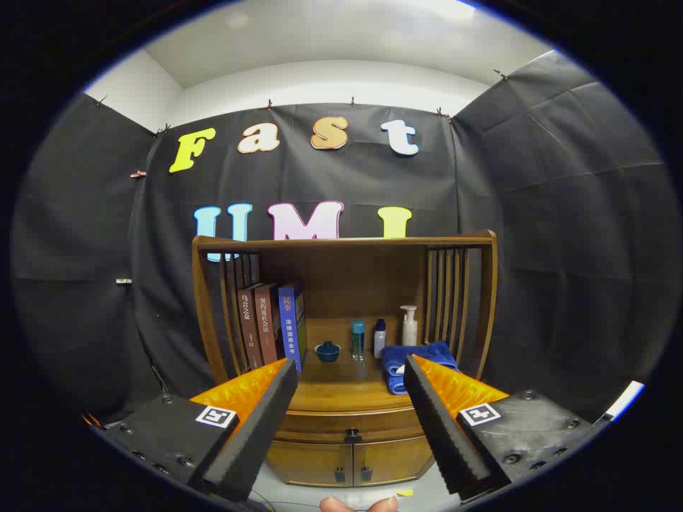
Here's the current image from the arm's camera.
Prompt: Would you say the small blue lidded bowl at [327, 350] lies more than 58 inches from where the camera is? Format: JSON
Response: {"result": false}

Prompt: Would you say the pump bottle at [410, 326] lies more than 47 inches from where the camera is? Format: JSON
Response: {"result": false}

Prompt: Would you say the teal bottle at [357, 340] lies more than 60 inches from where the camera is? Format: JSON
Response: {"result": false}

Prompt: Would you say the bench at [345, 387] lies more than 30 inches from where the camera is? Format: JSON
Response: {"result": false}

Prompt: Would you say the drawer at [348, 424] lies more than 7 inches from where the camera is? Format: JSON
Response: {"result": true}

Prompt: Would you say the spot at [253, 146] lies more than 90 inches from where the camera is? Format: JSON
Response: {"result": false}

